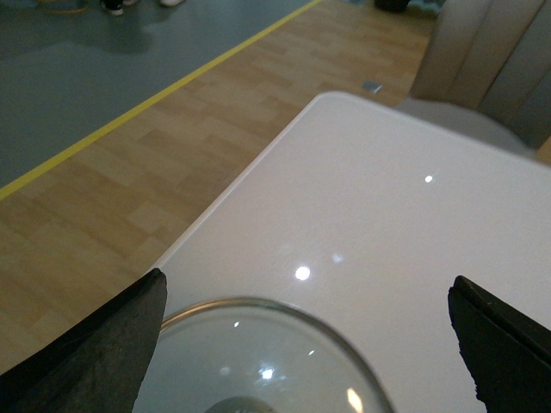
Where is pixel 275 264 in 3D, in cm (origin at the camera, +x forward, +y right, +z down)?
(35.4, 0.1, 5.4)

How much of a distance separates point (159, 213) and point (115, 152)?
1.419 ft

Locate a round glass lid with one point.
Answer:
(258,360)

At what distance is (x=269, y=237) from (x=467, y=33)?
1.093 meters

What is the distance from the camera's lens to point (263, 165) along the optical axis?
0.459m

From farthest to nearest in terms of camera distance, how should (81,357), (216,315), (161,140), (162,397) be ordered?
(161,140)
(216,315)
(162,397)
(81,357)

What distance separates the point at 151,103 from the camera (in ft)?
5.915

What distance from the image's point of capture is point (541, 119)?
1.049 m

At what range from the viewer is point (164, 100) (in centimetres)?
183.9

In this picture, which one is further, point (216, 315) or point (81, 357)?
point (216, 315)

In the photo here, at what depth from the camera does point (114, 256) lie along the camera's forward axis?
116.3 cm

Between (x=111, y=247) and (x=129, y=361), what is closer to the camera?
(x=129, y=361)

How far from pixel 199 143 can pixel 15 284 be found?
35.59 inches

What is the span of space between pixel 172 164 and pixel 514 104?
1300 mm

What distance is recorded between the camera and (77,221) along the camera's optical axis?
124.3 centimetres

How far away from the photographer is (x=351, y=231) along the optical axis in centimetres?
39.8

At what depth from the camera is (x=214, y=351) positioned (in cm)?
28.6

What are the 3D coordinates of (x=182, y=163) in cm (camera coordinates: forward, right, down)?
(151.1, -40.5, -21.0)
